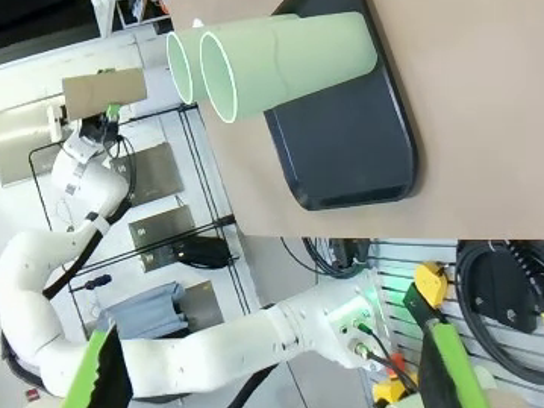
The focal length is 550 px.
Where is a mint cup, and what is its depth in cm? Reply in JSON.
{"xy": [261, 65], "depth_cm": 47.1}
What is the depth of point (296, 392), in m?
4.535
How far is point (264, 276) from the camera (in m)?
4.102
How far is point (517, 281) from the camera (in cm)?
62.8
